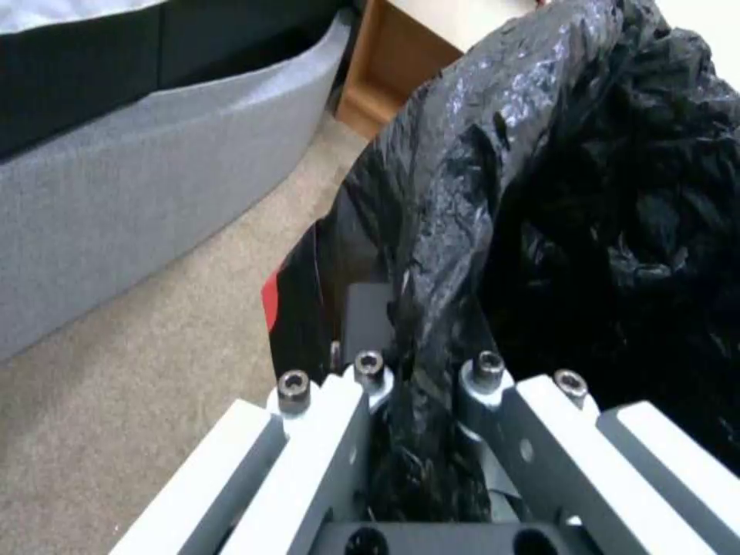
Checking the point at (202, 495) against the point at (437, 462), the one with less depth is the point at (202, 495).
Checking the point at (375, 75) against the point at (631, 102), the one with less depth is the point at (631, 102).
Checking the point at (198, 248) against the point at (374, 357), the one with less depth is the point at (374, 357).
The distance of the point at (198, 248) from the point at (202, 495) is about 56.3cm.
